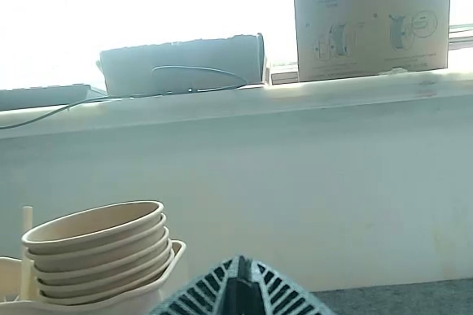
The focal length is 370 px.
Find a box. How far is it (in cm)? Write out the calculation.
Pixel: (348, 38)
Endpoints: (297, 40), (448, 40)
Size in pixels = 448 - 297 = 151 px
Actual size ≈ 18.7 cm
Depth = focal length · actual size / size in pixels = 370 · 18.7 / 151 = 45.8 cm
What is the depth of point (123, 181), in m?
0.479
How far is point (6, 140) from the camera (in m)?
0.467
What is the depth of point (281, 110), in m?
0.426
